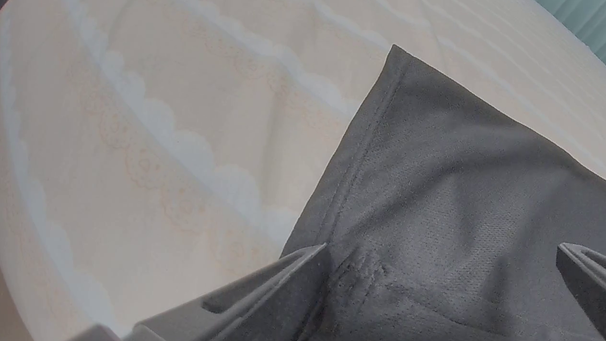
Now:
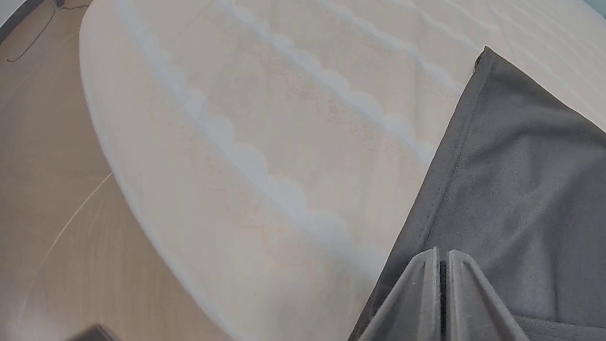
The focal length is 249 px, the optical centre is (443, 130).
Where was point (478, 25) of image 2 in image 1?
[398, 19]
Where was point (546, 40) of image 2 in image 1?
[489, 37]
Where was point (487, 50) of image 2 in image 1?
[395, 50]
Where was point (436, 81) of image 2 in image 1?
[312, 101]
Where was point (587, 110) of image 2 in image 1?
[539, 120]
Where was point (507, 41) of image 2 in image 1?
[436, 38]
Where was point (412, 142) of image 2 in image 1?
[254, 213]
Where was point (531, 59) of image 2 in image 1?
[468, 60]
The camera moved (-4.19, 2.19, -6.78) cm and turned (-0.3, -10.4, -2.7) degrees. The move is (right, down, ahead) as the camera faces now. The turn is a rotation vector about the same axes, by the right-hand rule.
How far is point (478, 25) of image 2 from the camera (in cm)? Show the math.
Same point in image 1: (398, 19)
Lens distortion: too large to triangulate
Estimated depth ≈ 30.6 cm
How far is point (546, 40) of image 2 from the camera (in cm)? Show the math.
Same point in image 1: (489, 37)
Lens distortion: too large to triangulate
Estimated depth ≈ 38.7 cm
